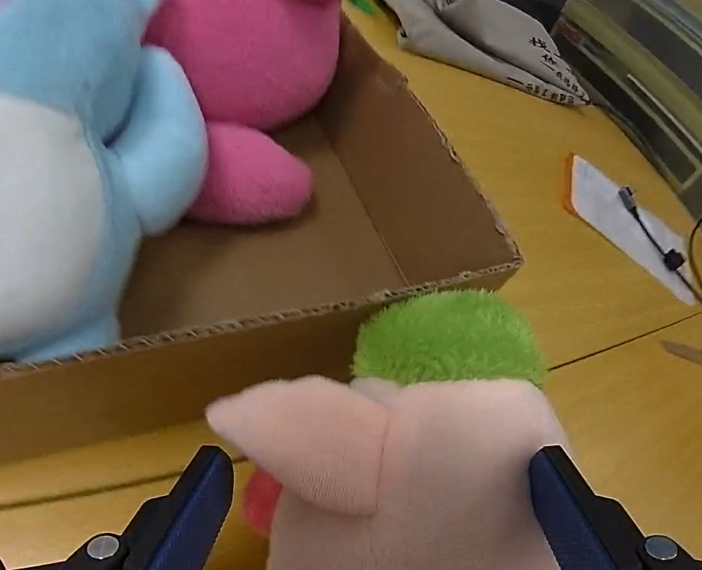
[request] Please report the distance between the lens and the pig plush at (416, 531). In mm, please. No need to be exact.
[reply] about 102 millimetres
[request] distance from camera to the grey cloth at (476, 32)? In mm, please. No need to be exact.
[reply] about 521 millimetres
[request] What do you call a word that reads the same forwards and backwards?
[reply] It is called a palindrome.
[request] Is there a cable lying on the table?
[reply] Yes, a dark cable is lying on the table.
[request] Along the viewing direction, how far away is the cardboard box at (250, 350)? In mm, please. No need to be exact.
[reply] about 135 millimetres
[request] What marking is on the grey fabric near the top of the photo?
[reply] Dark printed writing
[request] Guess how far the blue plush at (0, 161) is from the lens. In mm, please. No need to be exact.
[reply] about 104 millimetres
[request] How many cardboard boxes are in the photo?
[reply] There is one cardboard box.
